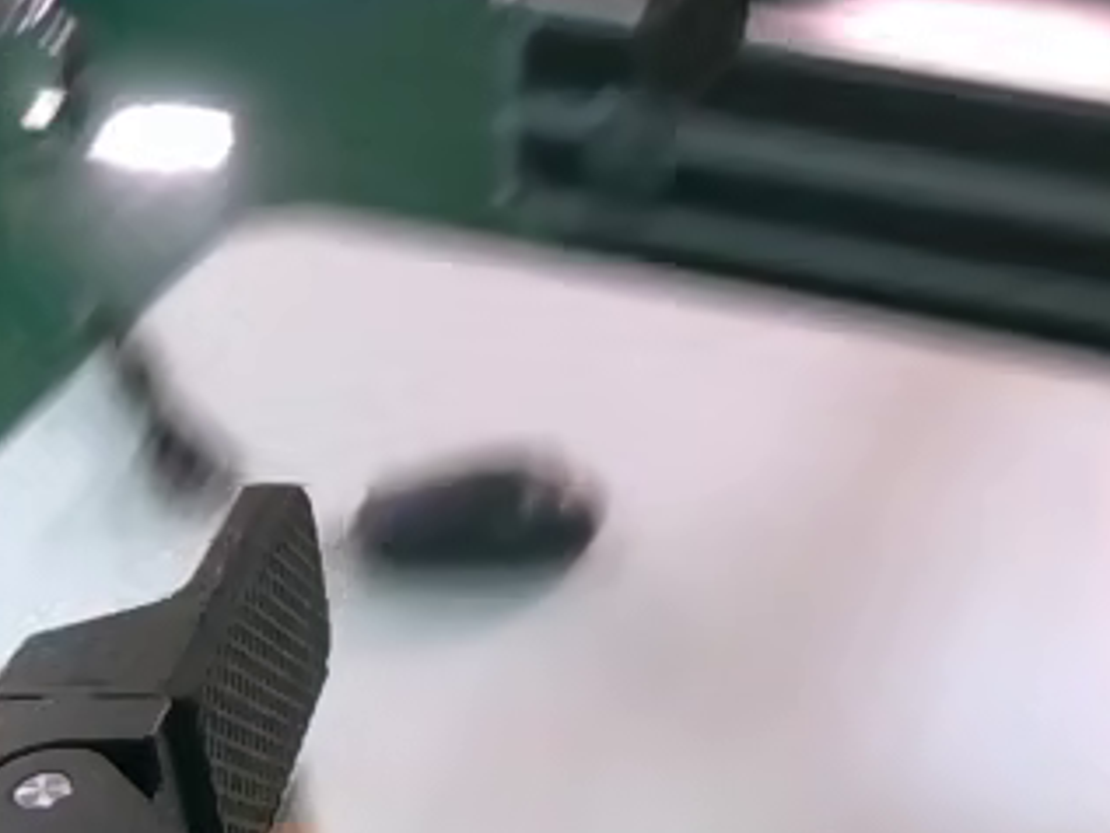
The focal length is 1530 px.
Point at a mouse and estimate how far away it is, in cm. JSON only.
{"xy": [491, 516], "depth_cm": 64.9}
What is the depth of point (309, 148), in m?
2.518
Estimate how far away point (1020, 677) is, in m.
0.626
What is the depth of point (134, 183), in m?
2.373
